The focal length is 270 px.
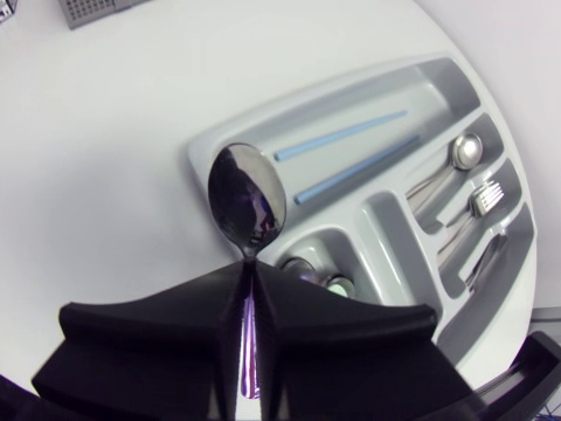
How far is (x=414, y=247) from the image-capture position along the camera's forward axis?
7.40 inches

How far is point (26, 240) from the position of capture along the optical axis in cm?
14.2

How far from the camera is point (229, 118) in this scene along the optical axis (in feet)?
0.69

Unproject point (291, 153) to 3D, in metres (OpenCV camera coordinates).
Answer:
(0.009, -0.046, 0.215)

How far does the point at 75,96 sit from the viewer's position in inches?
6.84

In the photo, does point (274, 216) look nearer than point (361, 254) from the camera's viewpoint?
Yes

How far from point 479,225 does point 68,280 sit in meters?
0.42

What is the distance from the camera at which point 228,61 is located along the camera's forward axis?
8.75 inches

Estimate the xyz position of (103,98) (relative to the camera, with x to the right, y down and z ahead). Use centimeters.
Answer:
(-15.5, -9.9, 18.2)

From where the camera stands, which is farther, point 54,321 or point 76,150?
point 76,150

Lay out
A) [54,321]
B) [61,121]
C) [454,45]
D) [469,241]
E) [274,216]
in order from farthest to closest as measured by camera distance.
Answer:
[454,45], [469,241], [61,121], [54,321], [274,216]

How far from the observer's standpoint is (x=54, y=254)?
5.86 inches

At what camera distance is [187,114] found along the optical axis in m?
0.20

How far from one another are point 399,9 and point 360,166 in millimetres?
376

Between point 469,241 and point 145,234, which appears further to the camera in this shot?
point 469,241

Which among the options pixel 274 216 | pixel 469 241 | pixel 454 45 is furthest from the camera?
pixel 454 45

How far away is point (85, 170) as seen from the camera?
16.8 centimetres

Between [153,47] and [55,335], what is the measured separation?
27.8 cm

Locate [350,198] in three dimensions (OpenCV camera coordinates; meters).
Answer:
(0.048, -0.008, 0.177)

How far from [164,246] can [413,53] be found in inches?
16.31

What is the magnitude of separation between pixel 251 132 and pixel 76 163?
5.76 inches

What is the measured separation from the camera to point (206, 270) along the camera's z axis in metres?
0.18

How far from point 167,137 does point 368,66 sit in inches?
9.59
